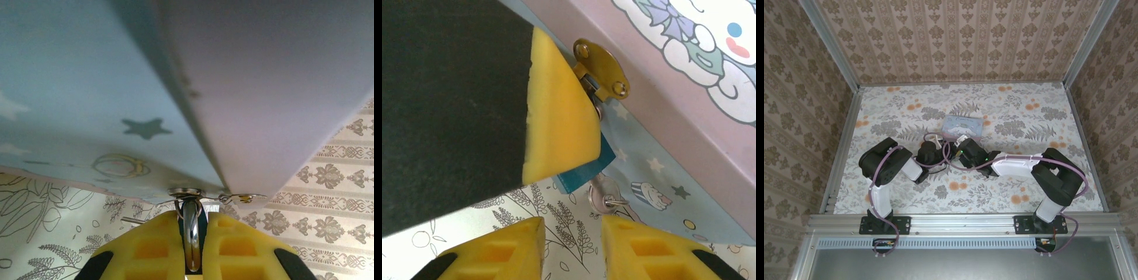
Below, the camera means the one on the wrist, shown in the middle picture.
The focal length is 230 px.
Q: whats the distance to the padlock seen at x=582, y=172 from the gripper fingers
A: Roughly 3.2 centimeters.
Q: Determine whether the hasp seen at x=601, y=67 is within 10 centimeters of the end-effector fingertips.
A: yes
